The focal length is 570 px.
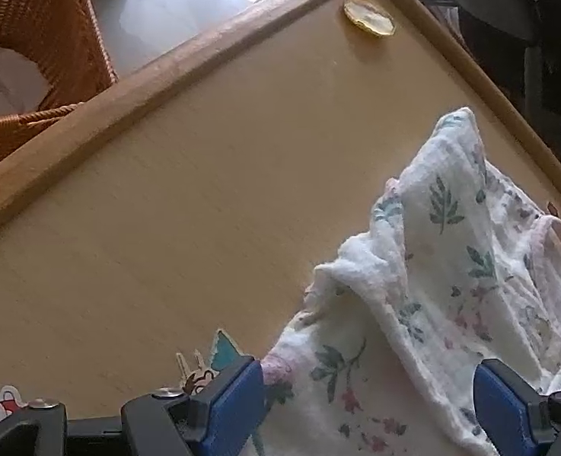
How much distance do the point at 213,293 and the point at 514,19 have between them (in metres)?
0.645

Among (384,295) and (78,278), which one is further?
(384,295)

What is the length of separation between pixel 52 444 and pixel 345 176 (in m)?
0.187

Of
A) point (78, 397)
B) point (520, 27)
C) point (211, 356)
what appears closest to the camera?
point (78, 397)

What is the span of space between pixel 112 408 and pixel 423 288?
135 mm

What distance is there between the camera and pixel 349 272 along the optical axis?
0.194 m

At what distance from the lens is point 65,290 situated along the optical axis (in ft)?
0.520

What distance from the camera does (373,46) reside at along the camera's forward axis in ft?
1.014

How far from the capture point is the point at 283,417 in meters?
0.170

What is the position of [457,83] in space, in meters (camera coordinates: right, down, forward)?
(0.112, -0.094, 0.347)

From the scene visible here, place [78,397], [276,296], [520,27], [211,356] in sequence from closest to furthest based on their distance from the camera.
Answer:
[78,397]
[211,356]
[276,296]
[520,27]

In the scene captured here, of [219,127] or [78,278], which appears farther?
[219,127]

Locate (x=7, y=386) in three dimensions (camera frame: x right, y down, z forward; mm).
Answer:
(-75, 41, 137)

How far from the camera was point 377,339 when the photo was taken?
0.202 m

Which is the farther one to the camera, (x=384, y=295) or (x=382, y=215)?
(x=382, y=215)

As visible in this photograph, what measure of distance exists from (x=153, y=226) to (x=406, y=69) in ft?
0.649

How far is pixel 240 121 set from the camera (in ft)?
0.746

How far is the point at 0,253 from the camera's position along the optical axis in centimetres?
15.2

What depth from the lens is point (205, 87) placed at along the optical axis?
225 millimetres

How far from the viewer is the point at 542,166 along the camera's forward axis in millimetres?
363

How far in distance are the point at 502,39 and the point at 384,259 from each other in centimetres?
66.3

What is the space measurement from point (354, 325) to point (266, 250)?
41mm

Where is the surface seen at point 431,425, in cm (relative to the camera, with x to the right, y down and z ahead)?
(5.6, 7.5, 20.1)
